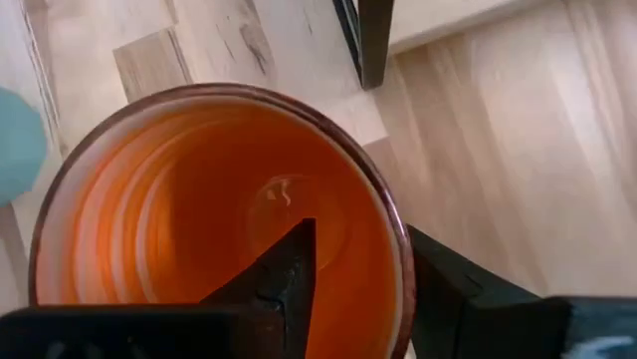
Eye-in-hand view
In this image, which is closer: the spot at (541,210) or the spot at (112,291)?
spot at (112,291)
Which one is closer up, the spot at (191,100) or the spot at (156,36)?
spot at (191,100)
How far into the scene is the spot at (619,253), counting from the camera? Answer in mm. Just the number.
156
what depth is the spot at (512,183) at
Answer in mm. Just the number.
162
